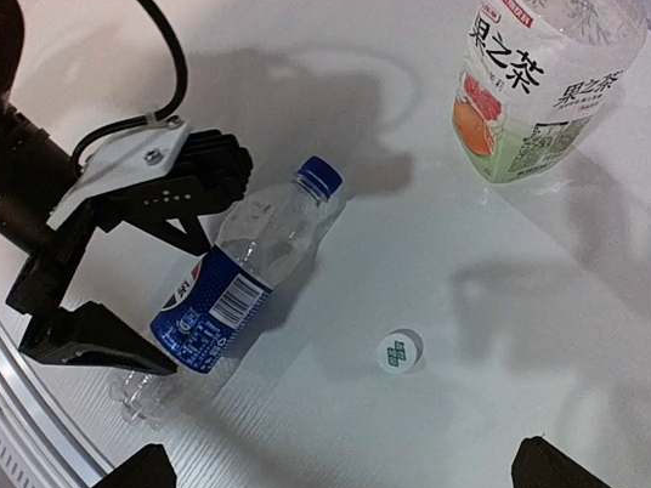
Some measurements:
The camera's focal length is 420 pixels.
Query: Say the depth of the white cap seen at 400,351.
Result: 28.3 cm.
Query: between the surface at 225,188 and the surface at 396,119 which is further from camera
Result: The surface at 396,119.
Query: Give me the range from the camera to the surface at 211,234.
Result: 33.6 cm.
Query: Quick one: depth of the surface at 54,180?
Result: 17.2 cm.
Query: How far is the surface at 596,13 from me, looking through this camera?
Result: 14.7 cm.
Query: Which one is farther, camera-wise: the surface at 145,56 or the surface at 595,90?
Result: The surface at 145,56.
